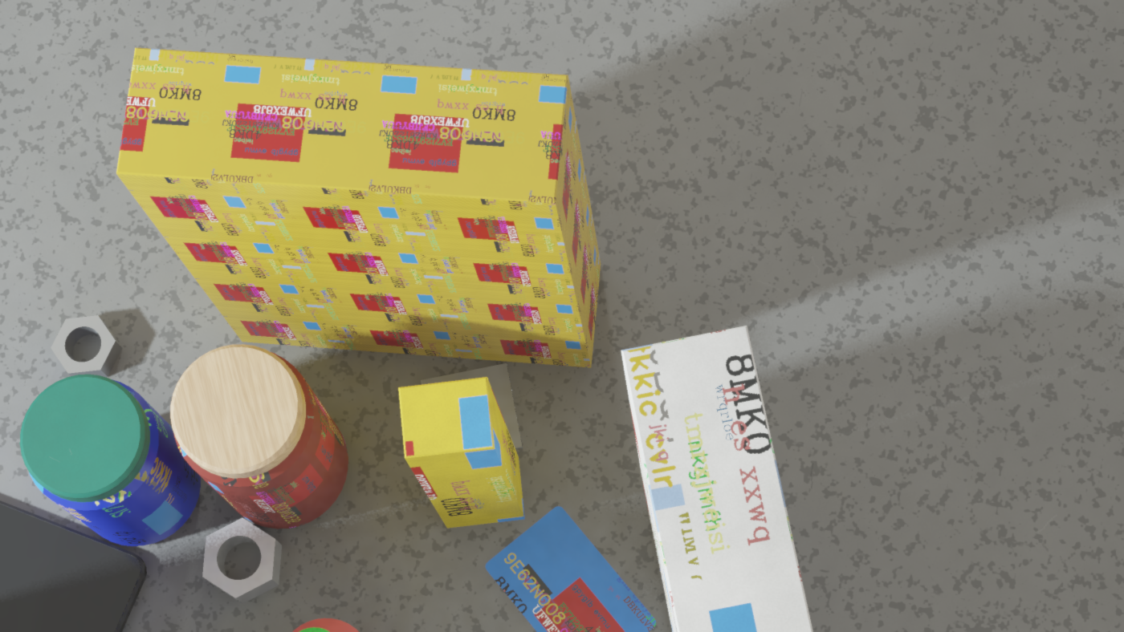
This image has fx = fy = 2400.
- how far between the box near 371,202 and the card near 566,581
In centimetres, please. Roughly is fine.
- 31 centimeters
- Which is nearer to us in this shot, the nut near 219,553 or the box near 371,202?
- the box
- Could you estimate how far the card near 566,581 is from the camera? In centimetres, please. Roughly is fine.
- 131 centimeters
- Under 300 centimeters from the camera, point 899,293? Return a boolean.
- true
- how far is the nut near 219,553 from point 805,313 in real life
In centimetres, please. Roughly is fine.
- 35 centimeters
- Give me the depth of point 805,313. In centimetres, please. Roughly is fine.
- 135 centimeters
